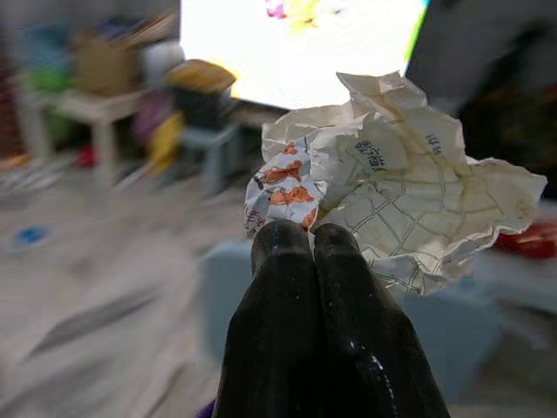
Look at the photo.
Query: Next, the distance between the surface at (479, 168) and the surface at (480, 239). I need it in cm.
Result: 2.9
Query: the depth at the surface at (399, 273) in cm?
Result: 11.5
Query: distance camera the surface at (480, 239)
I need it in cm.
Result: 13.3
Query: The surface at (29, 363) is how far from the camera in cm?
Result: 89.4
